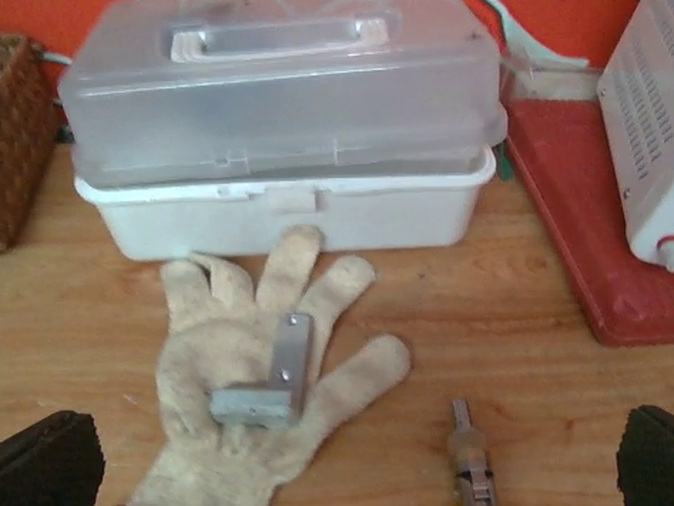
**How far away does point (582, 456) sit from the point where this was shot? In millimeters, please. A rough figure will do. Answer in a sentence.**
The camera is 300 millimeters from point (582, 456).

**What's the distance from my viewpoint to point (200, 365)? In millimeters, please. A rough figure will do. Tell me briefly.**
333 millimeters.

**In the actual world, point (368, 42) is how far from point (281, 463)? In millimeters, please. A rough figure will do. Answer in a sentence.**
My estimate is 241 millimeters.

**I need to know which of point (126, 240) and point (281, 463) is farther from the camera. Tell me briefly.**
point (126, 240)

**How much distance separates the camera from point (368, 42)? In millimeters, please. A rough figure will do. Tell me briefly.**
Approximately 323 millimeters.

